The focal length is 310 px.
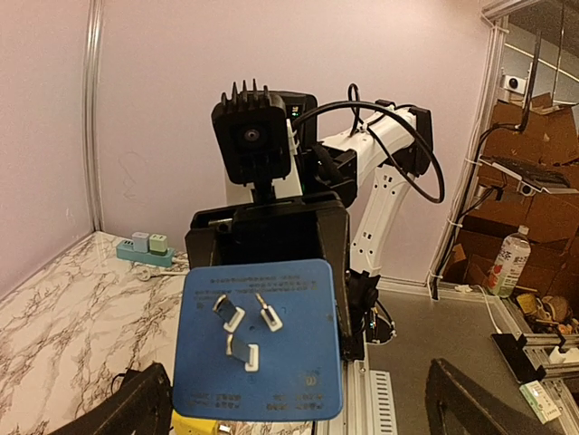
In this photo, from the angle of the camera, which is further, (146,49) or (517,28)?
(146,49)

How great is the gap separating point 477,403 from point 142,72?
0.87m

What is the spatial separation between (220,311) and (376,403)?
453 mm

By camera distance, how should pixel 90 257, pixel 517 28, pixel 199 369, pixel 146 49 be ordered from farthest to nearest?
pixel 90 257
pixel 146 49
pixel 517 28
pixel 199 369

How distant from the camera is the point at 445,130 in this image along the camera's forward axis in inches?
25.02

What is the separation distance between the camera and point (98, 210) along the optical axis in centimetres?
82.2

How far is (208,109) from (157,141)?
16.9 cm

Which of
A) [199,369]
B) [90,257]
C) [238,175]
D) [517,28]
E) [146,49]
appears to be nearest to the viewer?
[199,369]

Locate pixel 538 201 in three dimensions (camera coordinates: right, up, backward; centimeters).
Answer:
(180.6, 16.3, -177.1)

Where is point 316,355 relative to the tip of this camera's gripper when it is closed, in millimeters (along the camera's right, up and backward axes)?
(6, 9, -2)

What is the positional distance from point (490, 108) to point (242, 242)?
2.252 ft

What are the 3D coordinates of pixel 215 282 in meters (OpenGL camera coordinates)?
(-0.031, -0.023, -0.116)

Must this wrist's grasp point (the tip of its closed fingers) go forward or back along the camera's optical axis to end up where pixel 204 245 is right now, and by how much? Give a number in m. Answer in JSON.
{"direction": "forward", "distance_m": 0.074}

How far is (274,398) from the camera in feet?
0.29

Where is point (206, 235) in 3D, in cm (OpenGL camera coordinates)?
(-5.2, -0.7, -17.4)

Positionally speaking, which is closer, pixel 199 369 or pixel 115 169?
pixel 199 369

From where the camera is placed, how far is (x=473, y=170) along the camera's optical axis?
63.9 centimetres

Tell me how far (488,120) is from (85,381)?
96.3cm

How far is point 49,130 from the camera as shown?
22.77 inches

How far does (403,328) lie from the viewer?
61.8 centimetres

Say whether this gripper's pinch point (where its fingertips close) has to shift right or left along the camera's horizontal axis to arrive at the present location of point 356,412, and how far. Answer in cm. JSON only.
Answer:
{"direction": "right", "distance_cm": 9.7}

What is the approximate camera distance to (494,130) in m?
0.58

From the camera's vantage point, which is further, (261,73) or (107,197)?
(107,197)

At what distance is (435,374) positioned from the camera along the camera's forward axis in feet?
0.28

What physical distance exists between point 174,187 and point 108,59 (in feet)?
1.39

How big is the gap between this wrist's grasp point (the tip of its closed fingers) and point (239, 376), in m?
0.02

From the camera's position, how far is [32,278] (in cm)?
54.8
